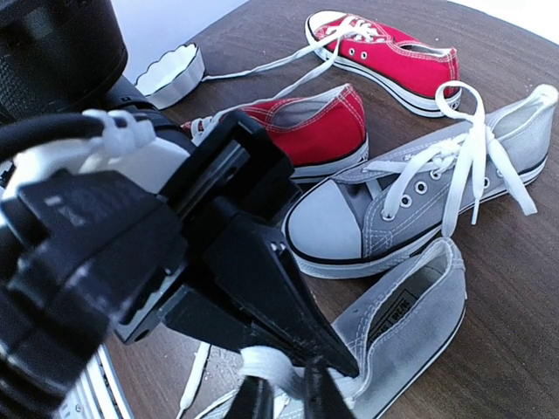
### Moving the red shoe at 408,67 away from the photo's centre by pushing: which side is the pusher on, left or right?
left

### In a vertically flipped version of this photo, is the red shoe at 408,67 on the right or left?
right

### If you push the grey shoe at 360,223 sideways from its left side, as seen from the camera, does it move toward the gripper or away from the gripper?
away from the gripper

### With the picture turned half a revolution, where would the grey shoe at 360,223 lie relative to the gripper, right or left?
left

